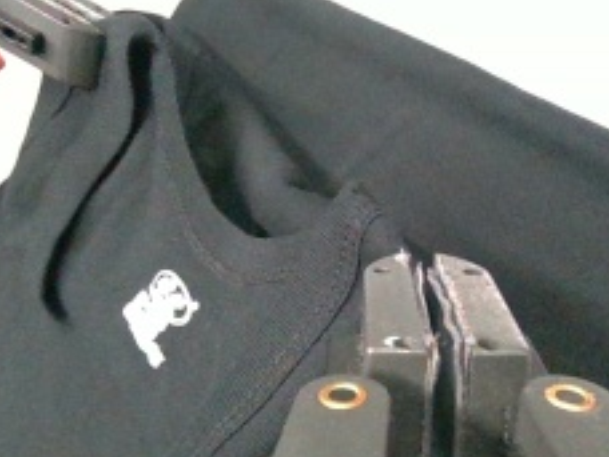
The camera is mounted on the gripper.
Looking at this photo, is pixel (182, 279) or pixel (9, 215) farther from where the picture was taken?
pixel (9, 215)
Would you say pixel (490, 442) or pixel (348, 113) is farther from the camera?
pixel (348, 113)
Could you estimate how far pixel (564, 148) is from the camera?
7.2 inches
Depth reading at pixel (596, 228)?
6.4 inches
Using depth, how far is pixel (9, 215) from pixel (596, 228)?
9.7 inches
